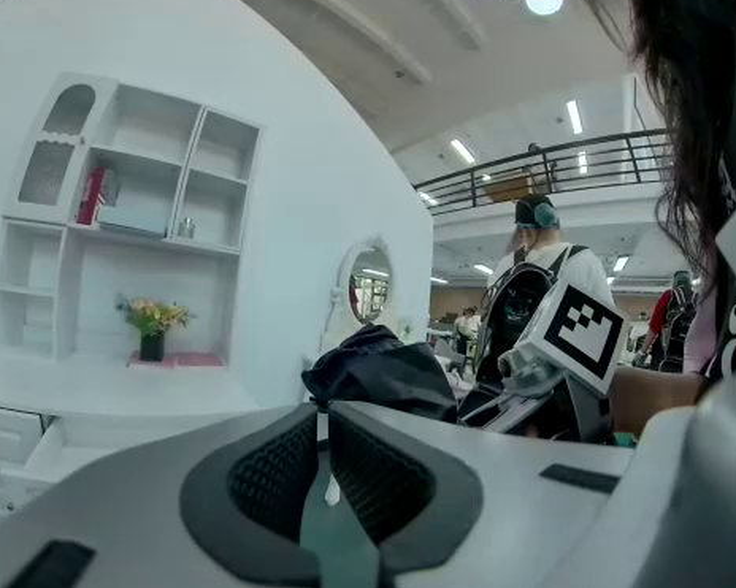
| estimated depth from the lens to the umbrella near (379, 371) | 17 cm |
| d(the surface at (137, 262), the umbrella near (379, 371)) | 115 cm |
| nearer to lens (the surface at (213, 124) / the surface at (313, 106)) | the surface at (213, 124) |
